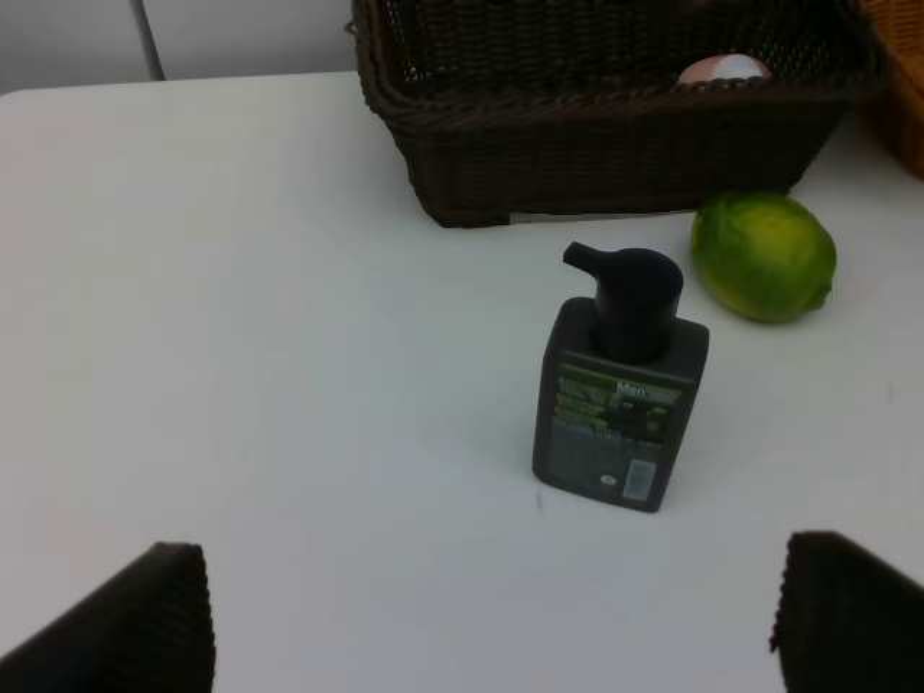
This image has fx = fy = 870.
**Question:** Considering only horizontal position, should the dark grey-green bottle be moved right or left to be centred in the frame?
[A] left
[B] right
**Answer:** [A]

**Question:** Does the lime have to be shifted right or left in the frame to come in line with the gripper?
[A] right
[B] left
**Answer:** [B]

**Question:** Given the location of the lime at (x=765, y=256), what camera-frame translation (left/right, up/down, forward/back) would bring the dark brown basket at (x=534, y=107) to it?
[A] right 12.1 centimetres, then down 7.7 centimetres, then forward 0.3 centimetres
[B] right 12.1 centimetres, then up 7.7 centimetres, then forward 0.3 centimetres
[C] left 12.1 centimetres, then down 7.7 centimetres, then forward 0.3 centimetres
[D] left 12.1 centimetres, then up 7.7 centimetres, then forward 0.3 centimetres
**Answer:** [A]

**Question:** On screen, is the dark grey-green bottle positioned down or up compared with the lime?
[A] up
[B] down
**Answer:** [B]

